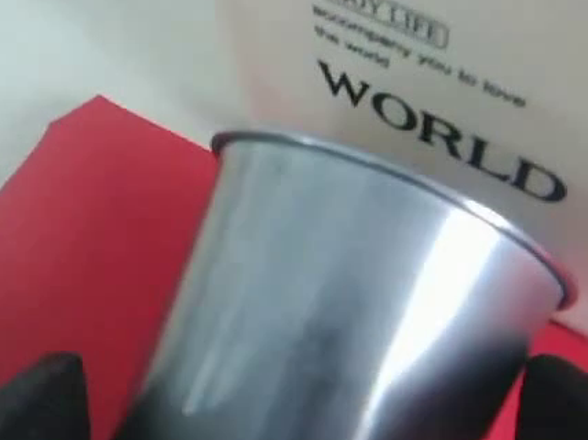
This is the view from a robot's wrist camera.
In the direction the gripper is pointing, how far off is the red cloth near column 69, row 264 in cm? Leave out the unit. 6.0
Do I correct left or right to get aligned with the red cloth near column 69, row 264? left
